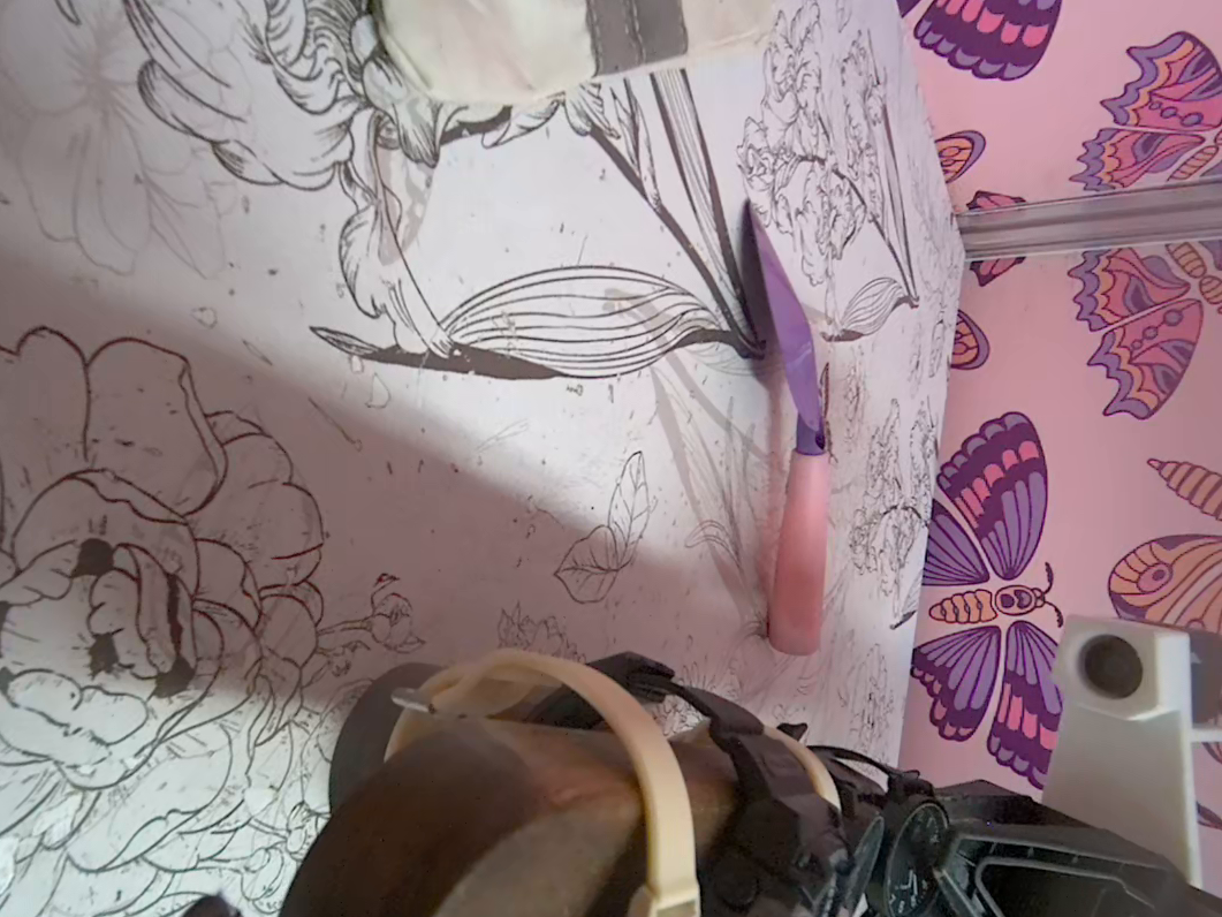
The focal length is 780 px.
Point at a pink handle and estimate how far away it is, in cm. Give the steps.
Location: (803, 539)
Edge pixels: (791, 653), (809, 456)
Size in pixels = √((809 − 791)² + (653 − 456)²) = 198 px
True size ≈ 9.9 cm
Depth = focal length × true size ÷ size in pixels = 780 × 9.9 ÷ 198 = 39.0 cm
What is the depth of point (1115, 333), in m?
0.714
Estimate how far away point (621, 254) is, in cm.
27.5
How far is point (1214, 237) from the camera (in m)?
0.680
